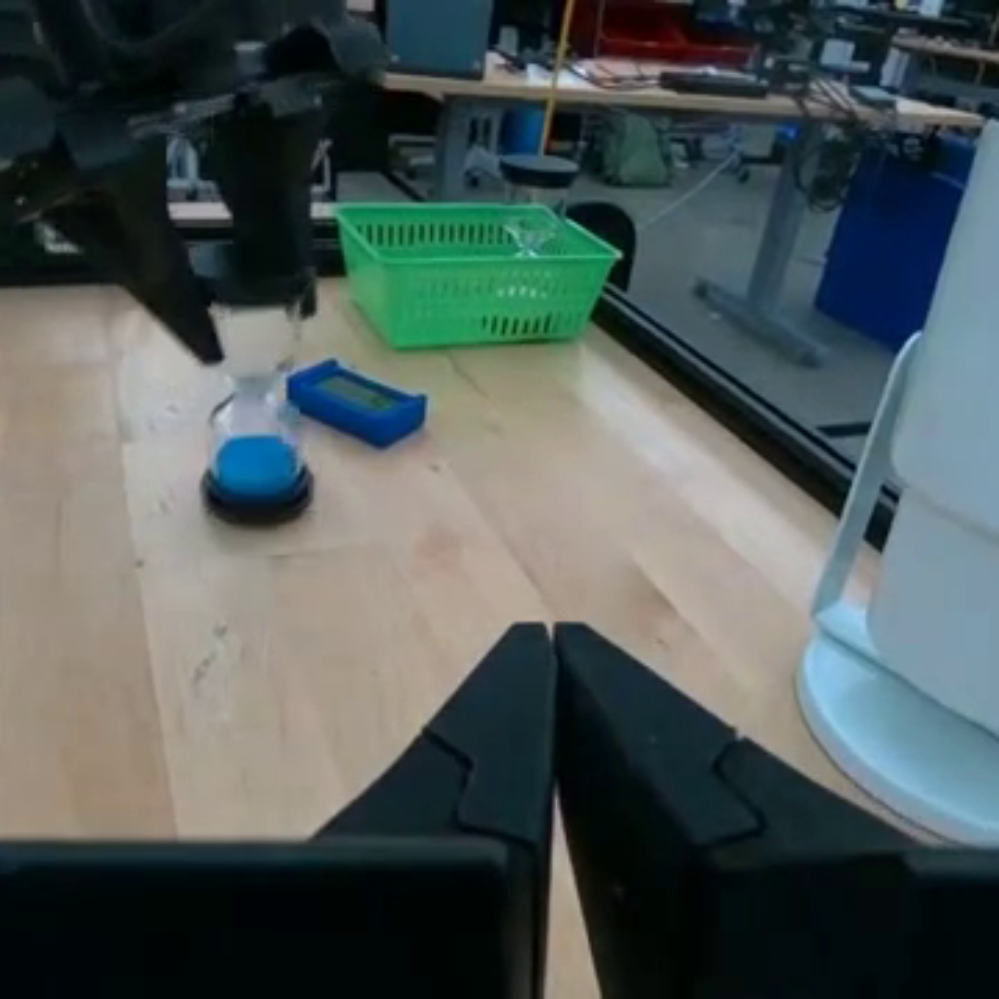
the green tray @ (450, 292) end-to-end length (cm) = 14.9
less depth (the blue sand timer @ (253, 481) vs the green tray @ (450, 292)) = blue sand timer
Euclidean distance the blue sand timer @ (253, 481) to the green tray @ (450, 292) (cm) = 20.2
